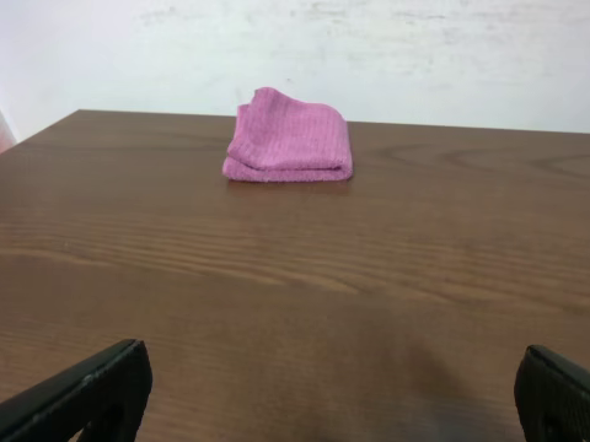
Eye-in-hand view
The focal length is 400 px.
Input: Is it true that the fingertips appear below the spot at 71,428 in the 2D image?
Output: No
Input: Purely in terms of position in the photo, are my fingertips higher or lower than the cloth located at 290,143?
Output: Lower
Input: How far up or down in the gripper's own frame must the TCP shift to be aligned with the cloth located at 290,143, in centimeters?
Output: 5.6 cm down
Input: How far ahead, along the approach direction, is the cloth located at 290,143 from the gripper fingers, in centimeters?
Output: About 40.6 cm
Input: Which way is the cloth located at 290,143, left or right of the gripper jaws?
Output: Left
